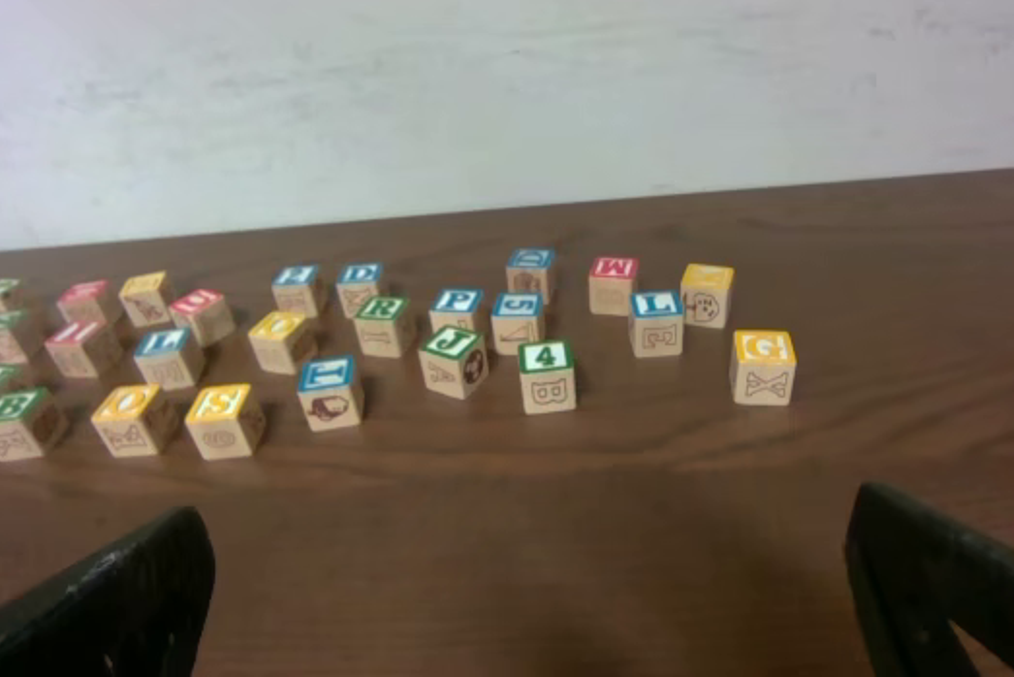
1. If the green-faced cube at x=22, y=423 and the wooden block at x=762, y=355 got mixed up and traded places, where would the wooden block at x=762, y=355 sit relative to the green-faced cube at x=22, y=423 afterward, left or right?
Left.
2. Which appears later when sweeping across the photo from left to right, the green-faced cube at x=22, y=423 or the wooden block at x=762, y=355?
The wooden block.
